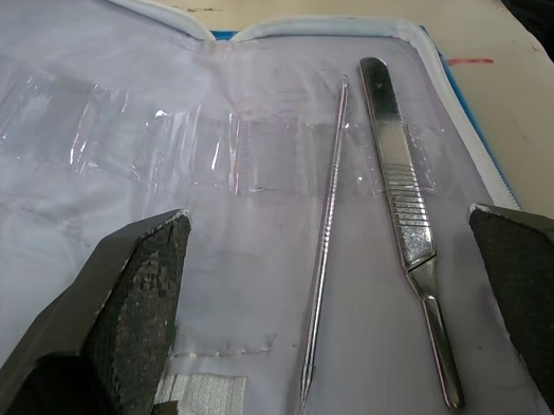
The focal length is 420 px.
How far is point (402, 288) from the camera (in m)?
0.09
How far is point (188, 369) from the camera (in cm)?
8.1
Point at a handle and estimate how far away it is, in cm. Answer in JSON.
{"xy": [446, 370], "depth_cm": 8.0}
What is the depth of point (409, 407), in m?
0.08
